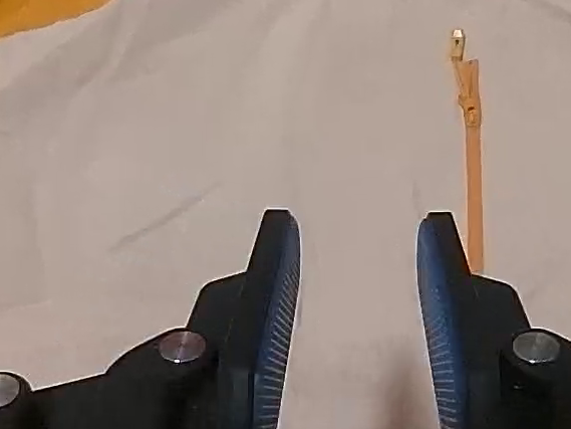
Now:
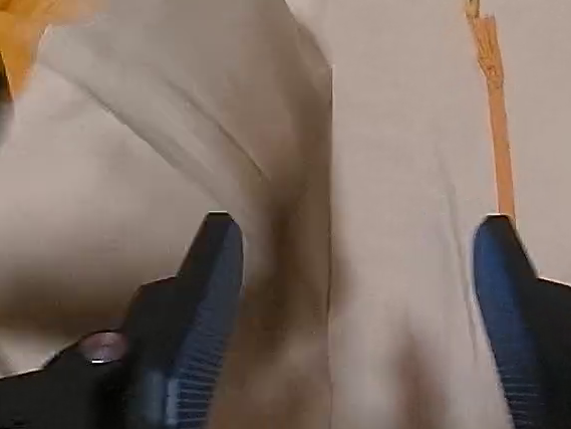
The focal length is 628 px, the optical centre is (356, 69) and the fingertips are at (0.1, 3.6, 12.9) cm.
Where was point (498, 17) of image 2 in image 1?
[481, 62]
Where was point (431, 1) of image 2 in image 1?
[418, 40]
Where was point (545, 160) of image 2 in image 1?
[515, 196]
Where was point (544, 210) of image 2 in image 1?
[510, 243]
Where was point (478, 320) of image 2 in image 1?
[421, 319]
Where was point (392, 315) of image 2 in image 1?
[357, 323]
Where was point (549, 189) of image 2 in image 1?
[516, 221]
